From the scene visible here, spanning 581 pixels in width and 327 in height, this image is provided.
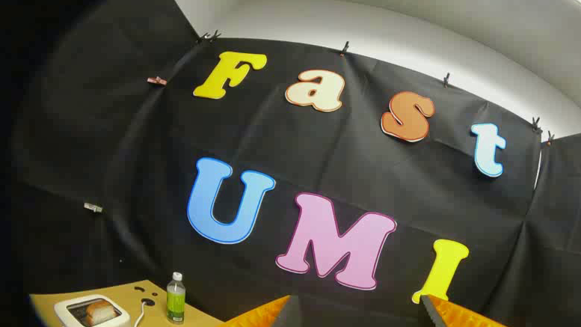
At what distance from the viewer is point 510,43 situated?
3.257 feet

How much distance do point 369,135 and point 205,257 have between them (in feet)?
2.684

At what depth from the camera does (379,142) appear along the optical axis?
0.880m

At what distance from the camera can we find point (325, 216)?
31.82 inches

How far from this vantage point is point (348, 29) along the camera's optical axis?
1.241 m

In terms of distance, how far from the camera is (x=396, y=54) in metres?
1.123

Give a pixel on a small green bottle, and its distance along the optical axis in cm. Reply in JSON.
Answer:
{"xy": [176, 297], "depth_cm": 60.6}

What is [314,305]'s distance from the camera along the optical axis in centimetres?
70.7

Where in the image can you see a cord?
[141,316]

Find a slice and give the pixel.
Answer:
[102,313]

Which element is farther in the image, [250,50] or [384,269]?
[250,50]

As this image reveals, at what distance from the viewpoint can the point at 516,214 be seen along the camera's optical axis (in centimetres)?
68.6

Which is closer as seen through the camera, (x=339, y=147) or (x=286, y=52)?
(x=339, y=147)

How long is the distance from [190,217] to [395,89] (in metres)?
1.032

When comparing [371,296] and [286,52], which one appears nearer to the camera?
[371,296]

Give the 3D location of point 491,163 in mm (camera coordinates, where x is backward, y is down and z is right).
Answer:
(-778, -35, 825)

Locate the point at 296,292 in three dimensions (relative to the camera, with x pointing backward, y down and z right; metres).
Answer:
(-0.734, 0.495, -0.006)

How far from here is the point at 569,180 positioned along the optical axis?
0.531 meters

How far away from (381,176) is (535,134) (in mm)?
944

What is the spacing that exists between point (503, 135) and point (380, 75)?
666 mm
